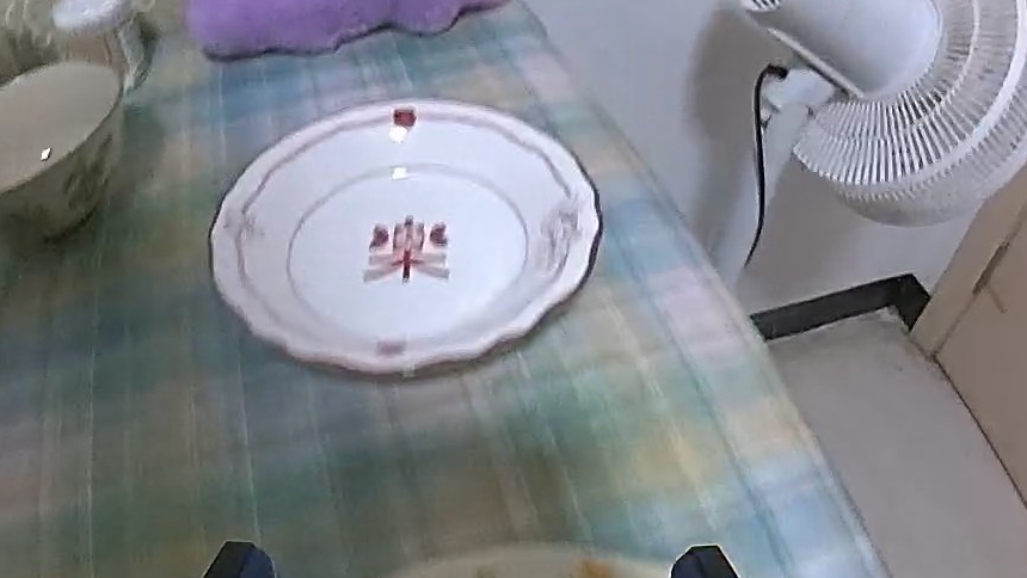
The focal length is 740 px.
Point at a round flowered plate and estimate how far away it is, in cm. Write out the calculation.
Pixel: (399, 238)
Opposite edges: (211, 260), (599, 214)
Span in the image = sqrt((599 - 211)^2 + (260 - 214)^2) = 391 px
Physical span: about 17.3 cm
Depth = focal length * physical span / span in the image = 740 * 17.3 / 391 = 32.7 cm
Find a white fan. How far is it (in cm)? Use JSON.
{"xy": [923, 92], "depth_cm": 46.6}
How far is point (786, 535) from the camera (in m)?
0.261
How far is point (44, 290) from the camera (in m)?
0.347
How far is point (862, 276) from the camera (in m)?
1.139
